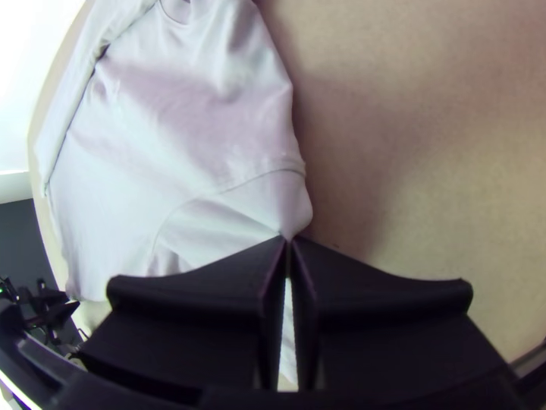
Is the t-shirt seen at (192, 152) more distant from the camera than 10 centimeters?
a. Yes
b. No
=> a
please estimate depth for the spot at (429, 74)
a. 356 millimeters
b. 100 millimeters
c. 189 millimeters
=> b
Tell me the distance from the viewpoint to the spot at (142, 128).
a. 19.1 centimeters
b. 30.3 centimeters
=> a
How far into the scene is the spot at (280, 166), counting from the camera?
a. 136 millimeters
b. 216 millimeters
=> a
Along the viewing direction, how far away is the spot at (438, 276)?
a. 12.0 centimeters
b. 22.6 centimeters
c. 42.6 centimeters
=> a
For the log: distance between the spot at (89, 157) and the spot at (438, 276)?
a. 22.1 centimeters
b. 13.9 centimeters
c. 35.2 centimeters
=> c
